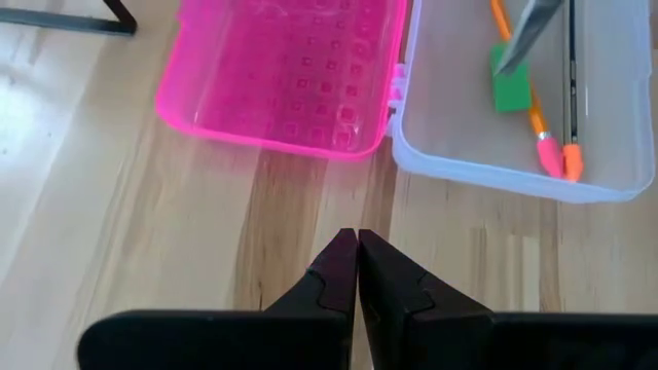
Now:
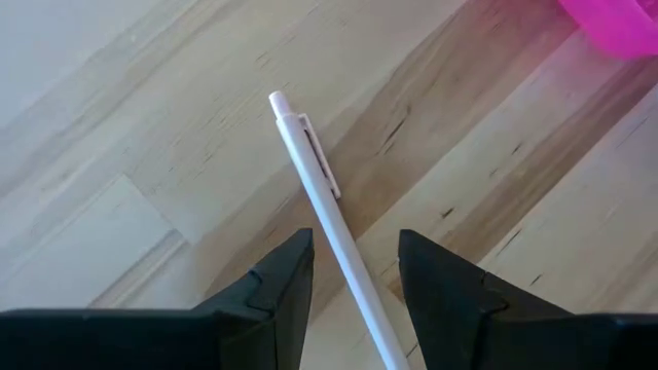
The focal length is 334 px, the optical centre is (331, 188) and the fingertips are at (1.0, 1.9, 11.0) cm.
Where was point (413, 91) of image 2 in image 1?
[256, 269]
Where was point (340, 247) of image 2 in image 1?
out of view
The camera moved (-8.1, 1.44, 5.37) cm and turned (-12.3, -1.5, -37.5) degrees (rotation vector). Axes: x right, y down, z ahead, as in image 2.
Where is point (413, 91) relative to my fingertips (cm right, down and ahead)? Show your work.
Match in image 1: (256, 269)
Lens distortion: small
Corrected for the turn = (256, 269) rotated by (12.3, 1.5, 37.5) degrees = (255, 142)
Disparity in x = 255 - 413 = -158 px
Pixels from centre = 255 - 331 = -76 px
Depth = (focal length * move right - pixels from centre * move ahead) / disparity = (334 * (-8.1) - (-76) * 5.37) / (-158) = (-2705.4 - (-408.12)) / (-158) = -2297.28 / (-158) = 14.5 cm
Right of the camera = (x - centre x) * depth / focal length = (413 - 331) * 14.5 / 334 = 3.6 cm
Down from the camera = (y - centre y) * depth / focal length = (91 - 188) * 14.5 / 334 = -4.2 cm
Offset = (right, down, depth) - fingertips = (3.6, -4.2, 14.5) - (1.0, 1.9, 11.0) = (2.6, -6.1, 3.5) cm
Between the fingers? no
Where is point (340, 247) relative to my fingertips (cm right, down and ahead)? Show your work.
Match in image 1: out of view, so can't triangulate
Depth by eye ≈ 13.7 cm
Right of the camera = (x - centre x) * depth / focal length = (340 - 331) * 13.7 / 334 = 0.4 cm
Down from the camera = (y - centre y) * depth / focal length = (247 - 188) * 13.7 / 334 = 2.4 cm
Offset = (right, down, depth) - fingertips = (0.4, 2.4, 13.7) - (1.0, 1.9, 11.0) = (-0.6, 0.5, 2.7) cm
Between the fingers? no
